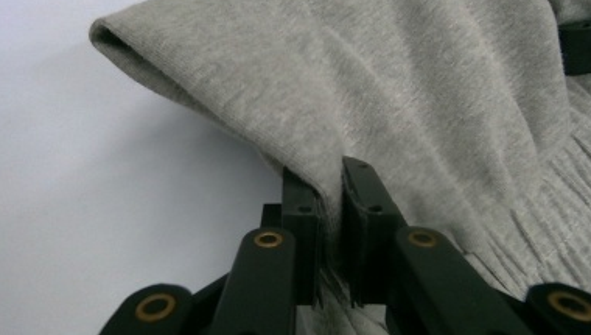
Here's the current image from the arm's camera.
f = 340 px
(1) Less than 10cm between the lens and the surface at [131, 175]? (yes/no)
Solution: No.
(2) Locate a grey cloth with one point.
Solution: [395, 80]
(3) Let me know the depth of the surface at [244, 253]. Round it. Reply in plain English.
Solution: Maybe 6cm.
